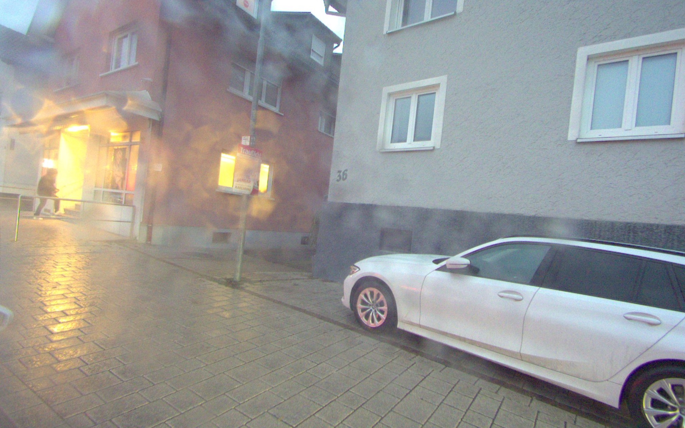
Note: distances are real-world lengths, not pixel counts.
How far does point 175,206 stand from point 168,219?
41 cm

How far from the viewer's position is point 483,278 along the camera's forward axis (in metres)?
3.59

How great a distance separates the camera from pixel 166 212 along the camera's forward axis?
400 inches

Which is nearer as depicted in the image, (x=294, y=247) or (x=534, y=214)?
(x=534, y=214)

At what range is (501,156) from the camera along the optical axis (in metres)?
5.63

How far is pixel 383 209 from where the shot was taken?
693 centimetres

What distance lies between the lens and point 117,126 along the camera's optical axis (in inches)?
416

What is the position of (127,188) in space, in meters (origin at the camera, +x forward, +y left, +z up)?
(10.11, 6.21, 0.96)

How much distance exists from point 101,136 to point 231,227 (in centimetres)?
486

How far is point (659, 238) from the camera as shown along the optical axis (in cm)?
429

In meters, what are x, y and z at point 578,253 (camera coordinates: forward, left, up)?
(3.26, -2.17, -0.27)

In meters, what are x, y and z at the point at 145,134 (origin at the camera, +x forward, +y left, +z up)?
(9.59, 5.42, 2.34)

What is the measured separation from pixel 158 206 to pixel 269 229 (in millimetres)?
4286

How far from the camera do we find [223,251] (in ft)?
38.3

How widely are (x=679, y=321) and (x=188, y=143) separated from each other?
434 inches

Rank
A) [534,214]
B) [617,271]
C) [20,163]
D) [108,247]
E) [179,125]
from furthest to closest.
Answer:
[20,163] → [179,125] → [108,247] → [534,214] → [617,271]

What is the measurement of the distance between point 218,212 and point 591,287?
10.6 metres

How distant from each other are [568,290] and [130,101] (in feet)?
32.9

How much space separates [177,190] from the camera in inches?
407

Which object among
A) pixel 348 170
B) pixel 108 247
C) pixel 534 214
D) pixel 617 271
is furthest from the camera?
pixel 108 247

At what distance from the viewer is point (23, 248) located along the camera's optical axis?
279 inches

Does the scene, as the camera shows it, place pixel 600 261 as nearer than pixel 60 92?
Yes
